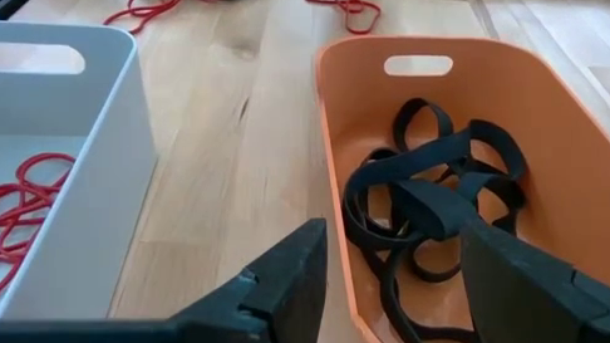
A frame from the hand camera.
Q: Need the left-right offset of the white basket at 21,114 wrt the fingertips.
A. right by 221 mm
B. left by 221 mm
A: B
Q: Could you tell me how far to the left or right the orange basket at 594,217 is from the fingers?
A. right by 117 mm
B. left by 117 mm
A: A
Q: How far forward must the end effector still travel before its fingertips draw even with the white basket at 21,114?
A. 160 mm
B. 576 mm
C. 303 mm
A: A
Q: Need depth of the orange basket at 594,217 from the camera.
A. 211 mm
B. 463 mm
A: A
